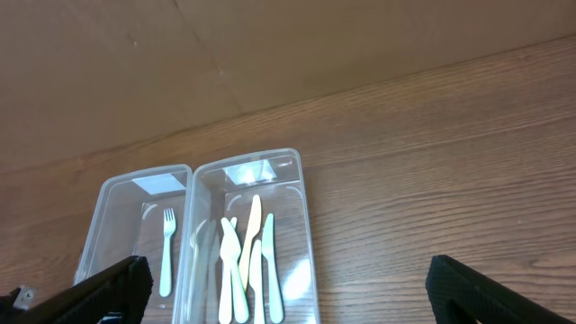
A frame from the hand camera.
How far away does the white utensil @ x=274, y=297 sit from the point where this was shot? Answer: 17.8 in
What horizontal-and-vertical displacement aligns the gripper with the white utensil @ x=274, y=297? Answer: 0.7 in to the left, 12.2 in down
